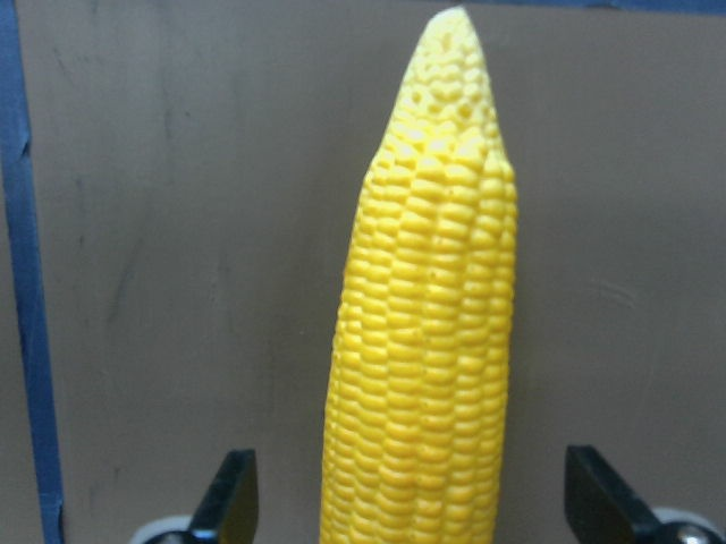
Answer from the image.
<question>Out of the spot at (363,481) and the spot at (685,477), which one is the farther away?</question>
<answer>the spot at (685,477)</answer>
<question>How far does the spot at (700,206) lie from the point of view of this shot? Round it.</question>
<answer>roughly 0.15m</answer>
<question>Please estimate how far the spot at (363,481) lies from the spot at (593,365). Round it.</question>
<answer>roughly 0.08m</answer>
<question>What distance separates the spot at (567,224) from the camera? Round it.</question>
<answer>roughly 0.15m</answer>
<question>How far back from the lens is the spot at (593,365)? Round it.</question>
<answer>roughly 0.16m</answer>
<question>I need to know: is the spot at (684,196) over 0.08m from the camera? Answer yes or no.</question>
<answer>yes</answer>
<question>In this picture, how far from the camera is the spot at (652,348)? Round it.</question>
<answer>roughly 0.16m</answer>
